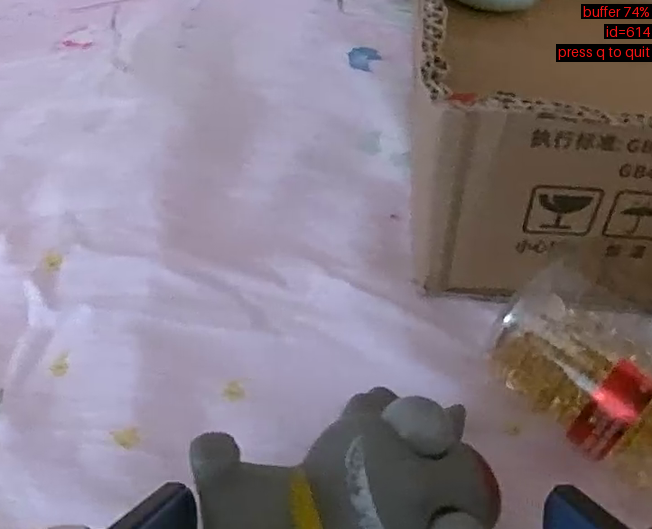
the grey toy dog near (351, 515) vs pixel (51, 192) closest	the grey toy dog near (351, 515)
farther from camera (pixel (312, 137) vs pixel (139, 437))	pixel (312, 137)
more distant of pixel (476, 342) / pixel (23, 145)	pixel (23, 145)
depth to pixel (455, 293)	21cm
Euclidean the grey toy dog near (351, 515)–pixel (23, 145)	21cm
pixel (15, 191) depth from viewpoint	24cm
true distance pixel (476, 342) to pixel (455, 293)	2cm
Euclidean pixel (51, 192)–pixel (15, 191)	2cm
